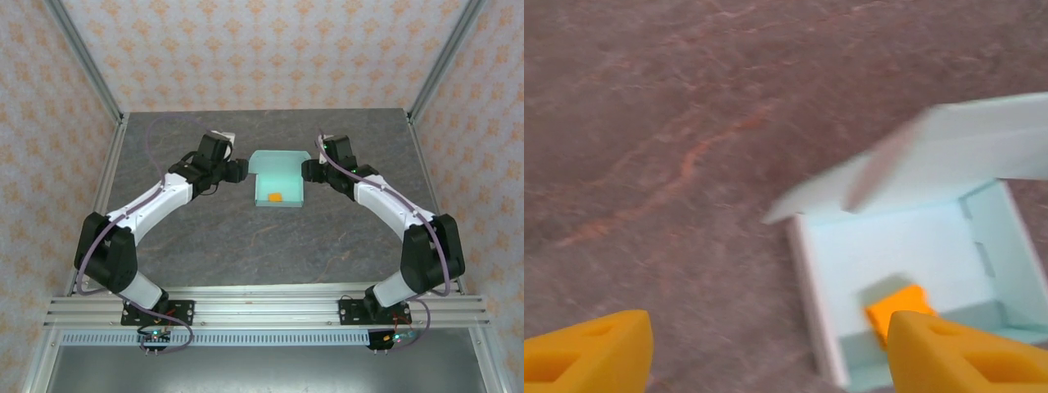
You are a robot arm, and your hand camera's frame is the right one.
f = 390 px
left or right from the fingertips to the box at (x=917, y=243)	right
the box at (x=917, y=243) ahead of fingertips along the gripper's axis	17.5 centimetres
